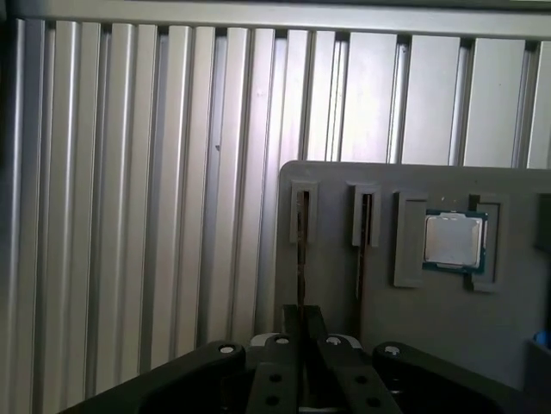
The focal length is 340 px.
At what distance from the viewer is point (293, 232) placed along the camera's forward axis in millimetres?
213

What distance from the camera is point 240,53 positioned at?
22.4 centimetres

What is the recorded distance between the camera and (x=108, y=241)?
236 mm

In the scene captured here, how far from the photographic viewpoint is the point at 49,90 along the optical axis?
9.25 inches

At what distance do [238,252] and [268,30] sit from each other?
148 mm

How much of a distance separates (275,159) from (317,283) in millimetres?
85

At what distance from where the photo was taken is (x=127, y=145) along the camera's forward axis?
23.2cm

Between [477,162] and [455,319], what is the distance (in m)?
0.101

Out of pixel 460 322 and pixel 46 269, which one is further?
pixel 46 269

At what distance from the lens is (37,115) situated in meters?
0.236

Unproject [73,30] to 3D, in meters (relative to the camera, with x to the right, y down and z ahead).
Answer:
(-0.139, -0.124, 0.231)

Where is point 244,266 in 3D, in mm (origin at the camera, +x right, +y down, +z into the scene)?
(-21, 37, 229)

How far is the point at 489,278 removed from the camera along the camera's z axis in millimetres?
204

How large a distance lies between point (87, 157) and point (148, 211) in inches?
2.26

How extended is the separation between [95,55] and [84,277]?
0.505ft

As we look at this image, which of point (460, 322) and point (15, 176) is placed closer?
point (460, 322)

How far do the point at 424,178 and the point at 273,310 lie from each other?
0.130m

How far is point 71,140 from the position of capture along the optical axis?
0.770 ft

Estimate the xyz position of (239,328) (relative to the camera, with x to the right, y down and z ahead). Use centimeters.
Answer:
(-2.5, 8.0, 23.2)

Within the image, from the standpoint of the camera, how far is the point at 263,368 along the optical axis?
93 millimetres

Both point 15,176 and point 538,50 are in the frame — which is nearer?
point 538,50
